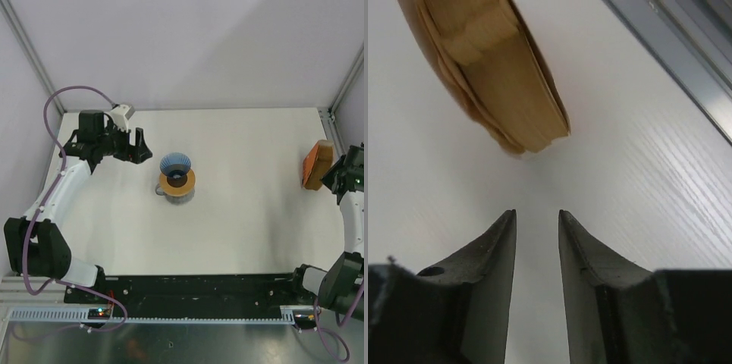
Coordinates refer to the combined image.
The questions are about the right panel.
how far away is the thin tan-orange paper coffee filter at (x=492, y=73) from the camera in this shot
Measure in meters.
0.192 meters, roughly.
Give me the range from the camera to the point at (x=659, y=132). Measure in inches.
The depth is 10.4 inches.
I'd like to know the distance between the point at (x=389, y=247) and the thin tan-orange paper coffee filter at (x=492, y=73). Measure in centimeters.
I get 26.2 centimeters.
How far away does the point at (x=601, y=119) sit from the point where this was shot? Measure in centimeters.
I'd estimate 27.4 centimeters.
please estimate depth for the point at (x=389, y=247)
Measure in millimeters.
Depth: 343 millimeters.
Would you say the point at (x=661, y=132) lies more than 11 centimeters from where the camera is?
yes
